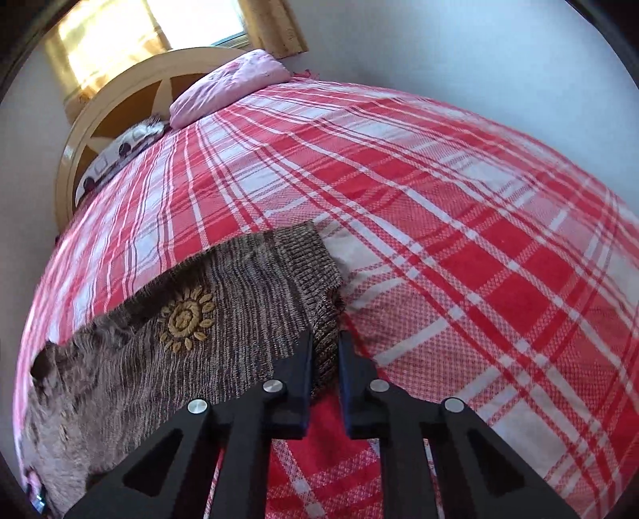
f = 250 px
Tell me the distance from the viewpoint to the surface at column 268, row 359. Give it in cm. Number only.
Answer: 13.5
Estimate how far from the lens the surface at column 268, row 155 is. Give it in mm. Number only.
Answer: 313
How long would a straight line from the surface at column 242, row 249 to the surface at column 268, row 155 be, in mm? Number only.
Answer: 193
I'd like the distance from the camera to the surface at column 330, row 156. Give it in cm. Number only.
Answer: 26.5
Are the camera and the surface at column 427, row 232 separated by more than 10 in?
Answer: Nope
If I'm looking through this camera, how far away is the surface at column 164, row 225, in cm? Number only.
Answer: 28.0
